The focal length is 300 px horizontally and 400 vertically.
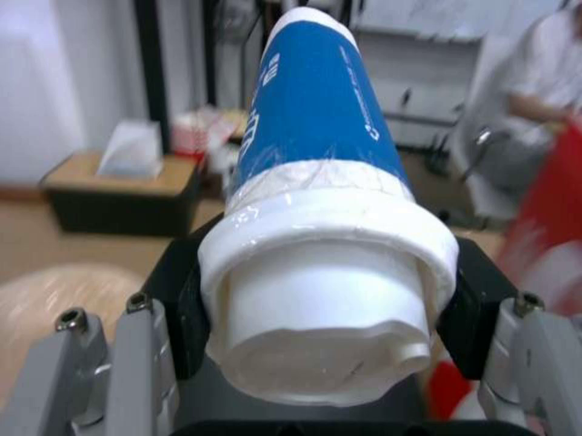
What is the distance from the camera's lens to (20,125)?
50.7 centimetres

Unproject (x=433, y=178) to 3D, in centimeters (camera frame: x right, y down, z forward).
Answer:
(110.2, -23.7, 230.3)

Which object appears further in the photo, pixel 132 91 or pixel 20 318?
pixel 132 91

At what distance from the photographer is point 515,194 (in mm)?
1436

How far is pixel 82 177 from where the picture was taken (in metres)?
0.489

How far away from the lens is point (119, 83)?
62.6 cm

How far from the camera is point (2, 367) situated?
12.90 inches

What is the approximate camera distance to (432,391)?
0.362 meters

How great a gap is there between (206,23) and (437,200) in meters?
1.770

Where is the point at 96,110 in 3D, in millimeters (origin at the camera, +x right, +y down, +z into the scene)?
(-387, -159, 570)

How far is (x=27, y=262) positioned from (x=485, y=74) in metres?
1.823

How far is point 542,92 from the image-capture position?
4.253 ft

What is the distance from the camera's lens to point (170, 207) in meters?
0.498

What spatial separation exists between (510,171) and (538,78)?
1.043 ft

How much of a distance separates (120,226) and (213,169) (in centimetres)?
44.8

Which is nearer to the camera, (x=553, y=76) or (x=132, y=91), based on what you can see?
(x=132, y=91)

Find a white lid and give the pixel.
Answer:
[321,200]

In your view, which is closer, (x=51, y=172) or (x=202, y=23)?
(x=51, y=172)
